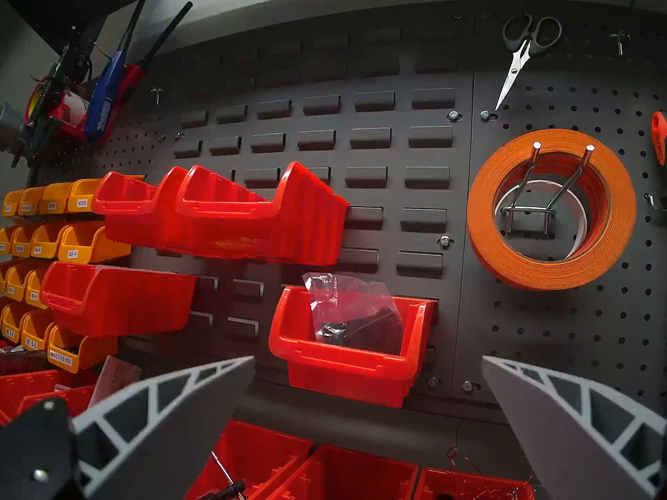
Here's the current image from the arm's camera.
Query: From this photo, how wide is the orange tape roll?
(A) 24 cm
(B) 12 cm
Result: B
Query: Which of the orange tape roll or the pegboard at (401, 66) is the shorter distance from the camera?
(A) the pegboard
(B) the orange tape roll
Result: B
